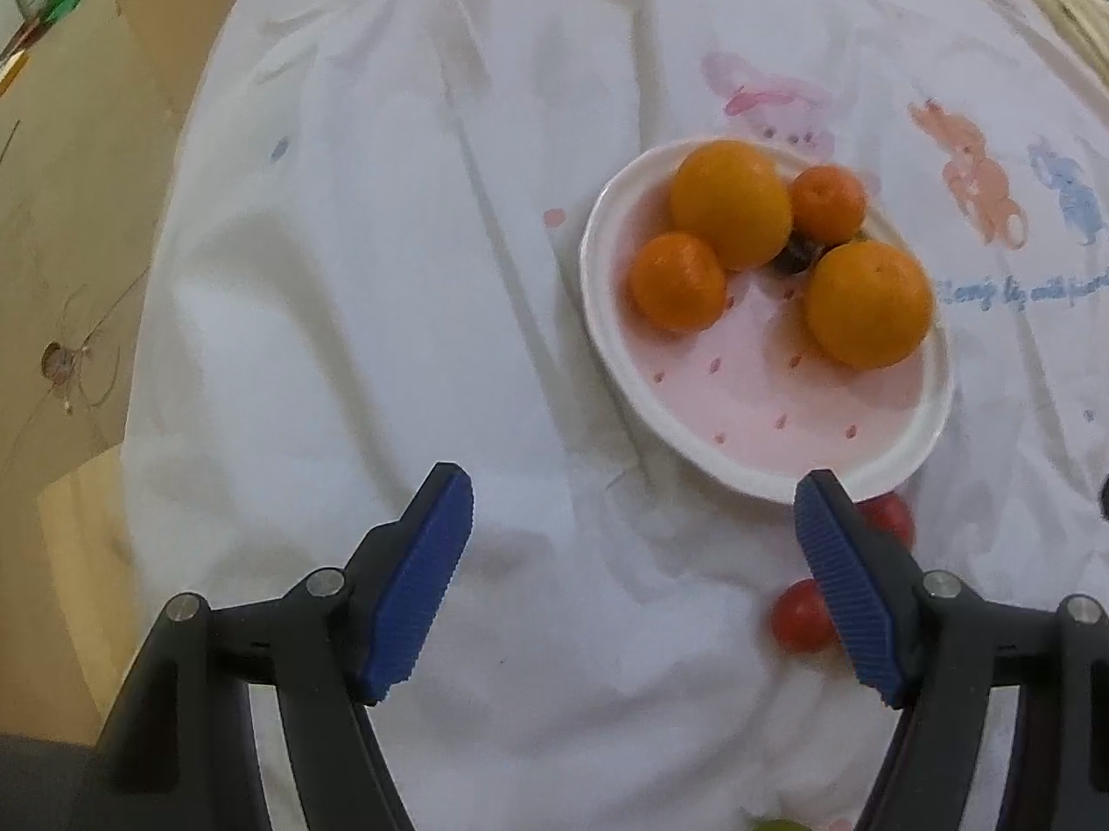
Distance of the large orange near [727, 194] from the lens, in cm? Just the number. 22.7
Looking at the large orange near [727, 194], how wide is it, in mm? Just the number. 60
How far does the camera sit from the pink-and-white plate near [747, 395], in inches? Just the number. 9.4
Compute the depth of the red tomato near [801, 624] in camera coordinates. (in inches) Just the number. 7.1
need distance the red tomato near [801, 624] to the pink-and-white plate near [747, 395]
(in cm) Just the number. 10.4
